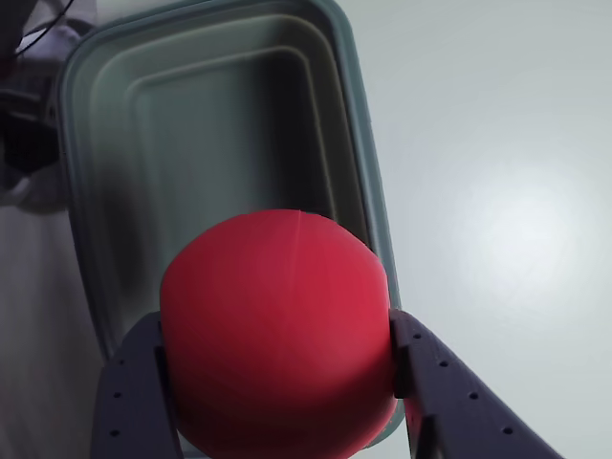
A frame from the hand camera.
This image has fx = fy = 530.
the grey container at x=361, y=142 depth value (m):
0.182
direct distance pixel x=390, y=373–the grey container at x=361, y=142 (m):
0.089
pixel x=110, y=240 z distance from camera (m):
0.206
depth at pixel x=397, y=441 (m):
0.250
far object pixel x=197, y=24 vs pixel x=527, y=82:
pixel x=527, y=82
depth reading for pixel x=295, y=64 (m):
0.229
